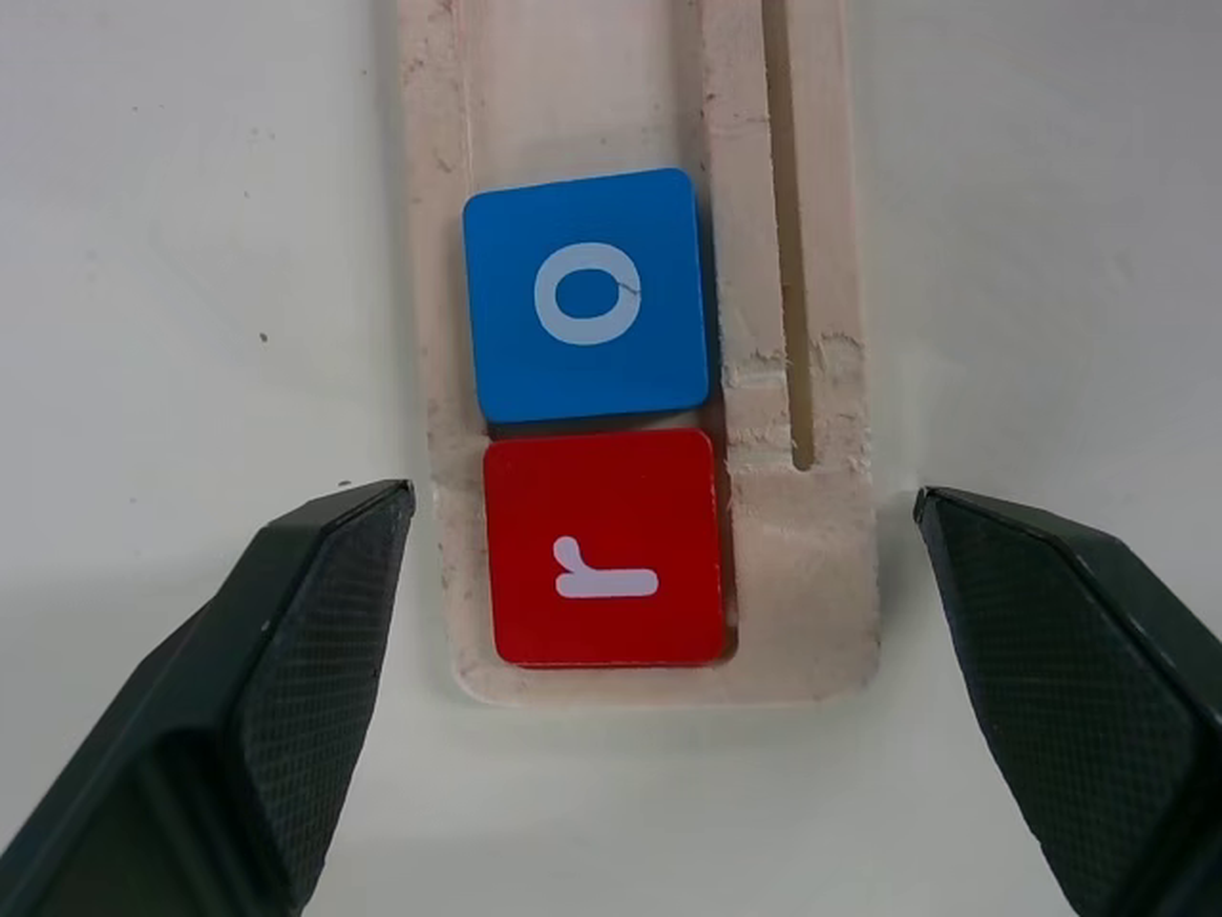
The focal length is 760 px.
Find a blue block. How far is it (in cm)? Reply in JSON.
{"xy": [583, 268], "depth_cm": 9.8}
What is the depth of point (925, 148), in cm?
10.1
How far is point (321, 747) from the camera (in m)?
0.072
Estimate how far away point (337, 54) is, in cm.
11.9
